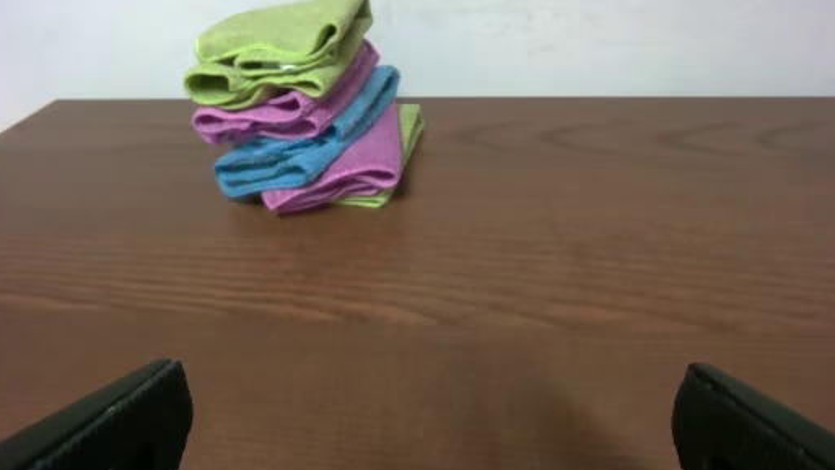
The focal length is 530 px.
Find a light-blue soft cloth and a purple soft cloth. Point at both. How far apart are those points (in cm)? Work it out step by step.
Light-blue soft cloth: pixel (272, 163), depth: about 40.8 cm
Purple soft cloth: pixel (295, 114), depth: about 38.5 cm
Offset in the image plane: about 4.1 cm
Depth offset = 40.8 - 38.5 = 2.3 cm
Total distance = sqrt(offset in the image plane^2 + depth offset^2) = sqrt(4.1^2 + 2.3^2) = 4.7 cm
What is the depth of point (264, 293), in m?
0.36
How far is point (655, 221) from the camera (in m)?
0.40
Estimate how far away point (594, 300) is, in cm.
33.8
